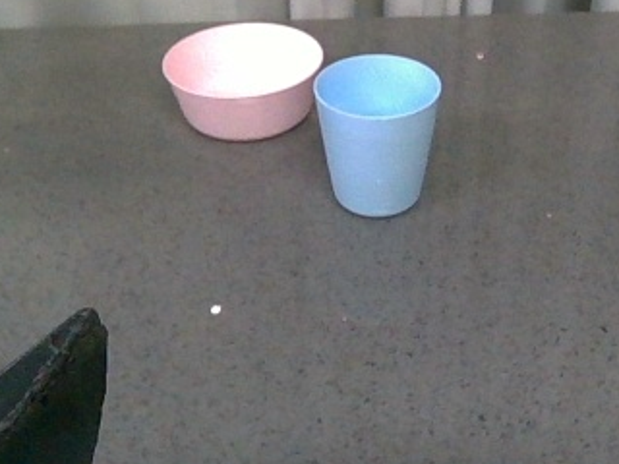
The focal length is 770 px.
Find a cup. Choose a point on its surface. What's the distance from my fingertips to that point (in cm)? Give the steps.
Where the fingertips would meet: pixel (419, 327), depth ~ 10.0 cm
Cup: pixel (378, 101), depth ~ 50.4 cm
Ahead = object depth - fingertip depth = 50.4 - 10.0 = 40.4 cm
Right of the fingertips ~ 0.5 cm
Down from the fingertips ~ -5.7 cm
Distance = sqrt(ahead**2 + right**2 + down**2) = sqrt(40.4**2 + 0.5**2 + (-5.7)**2) = 40.8 cm
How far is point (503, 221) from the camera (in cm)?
48.6
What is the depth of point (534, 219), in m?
0.487
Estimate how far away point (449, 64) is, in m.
0.669
